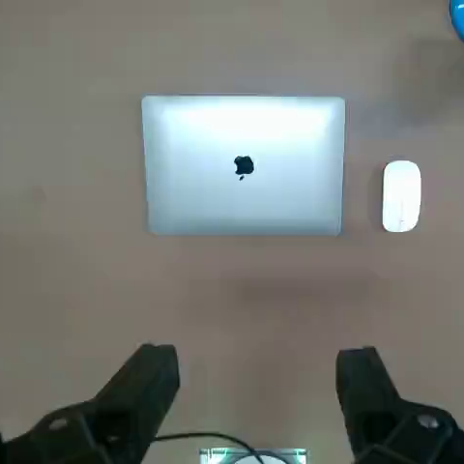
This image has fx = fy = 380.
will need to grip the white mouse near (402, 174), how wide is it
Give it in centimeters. 6.0 cm
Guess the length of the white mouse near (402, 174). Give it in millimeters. 110 mm
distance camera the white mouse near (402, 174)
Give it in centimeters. 57.7 cm
